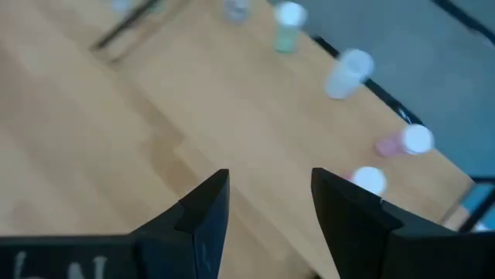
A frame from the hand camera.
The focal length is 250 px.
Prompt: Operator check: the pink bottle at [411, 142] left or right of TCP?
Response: From what I can see, right.

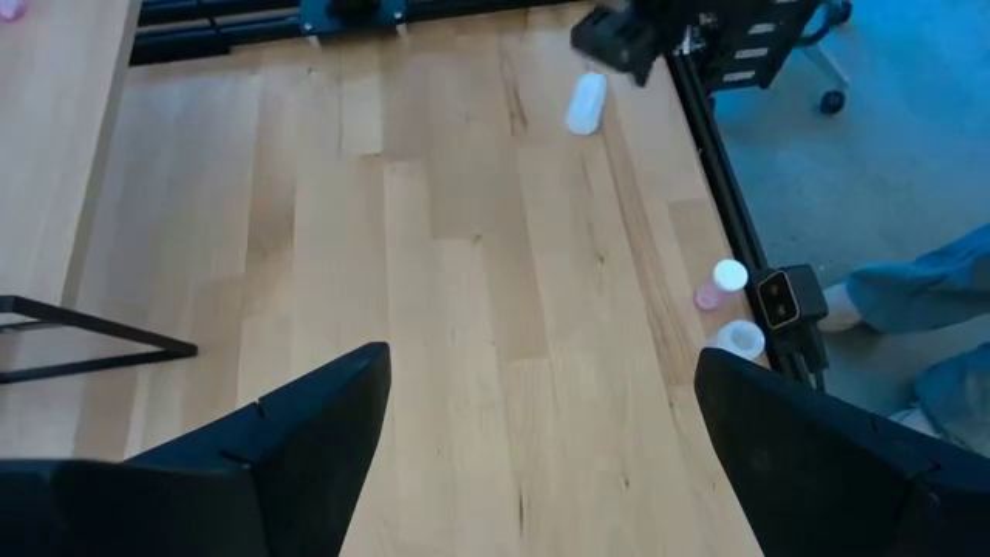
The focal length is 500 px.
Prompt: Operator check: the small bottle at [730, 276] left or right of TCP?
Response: From what I can see, right.

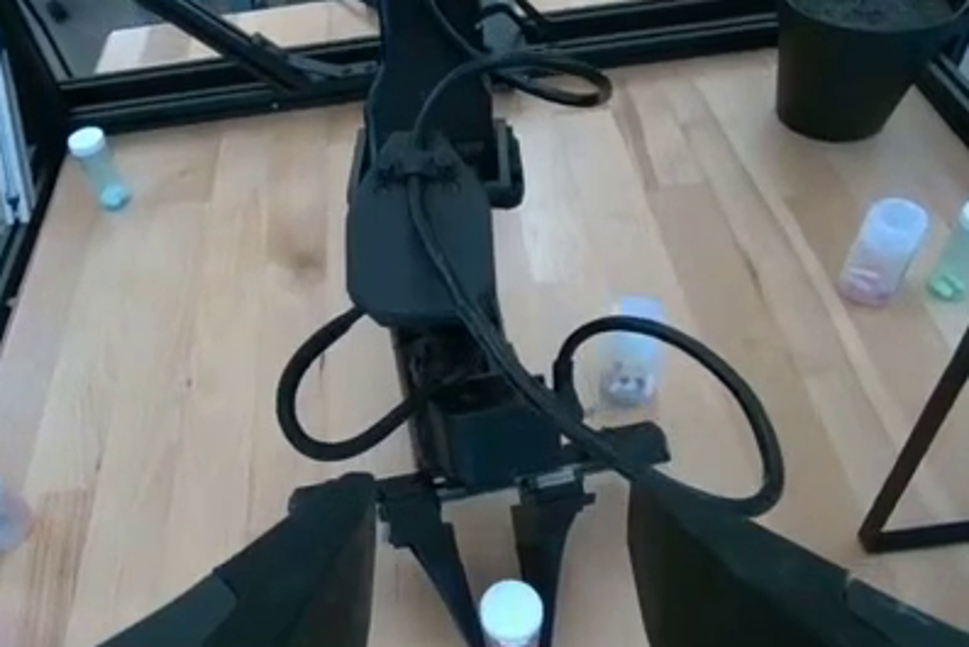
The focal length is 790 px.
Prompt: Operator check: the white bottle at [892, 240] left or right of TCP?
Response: From what I can see, right.

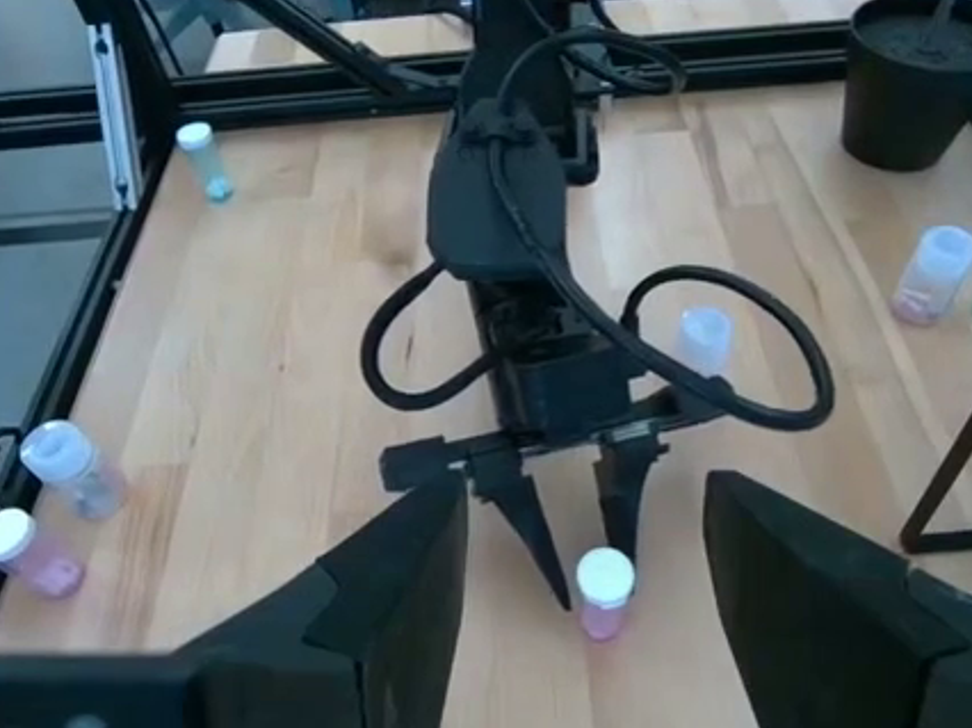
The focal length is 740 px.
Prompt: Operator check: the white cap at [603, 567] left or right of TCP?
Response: From what I can see, right.

